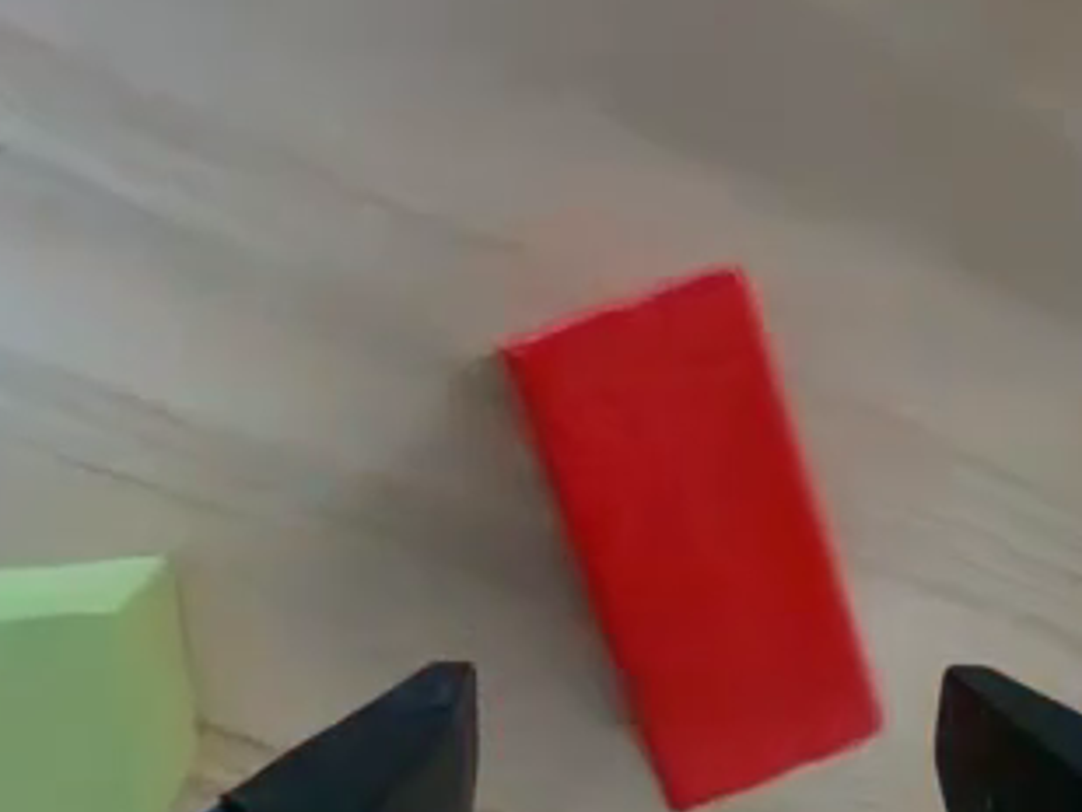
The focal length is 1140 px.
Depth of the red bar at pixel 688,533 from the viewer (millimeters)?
130

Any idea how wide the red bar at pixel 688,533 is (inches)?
1.1

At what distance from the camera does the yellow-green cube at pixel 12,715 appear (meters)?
0.121

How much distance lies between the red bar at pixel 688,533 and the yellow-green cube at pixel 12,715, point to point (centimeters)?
7.6

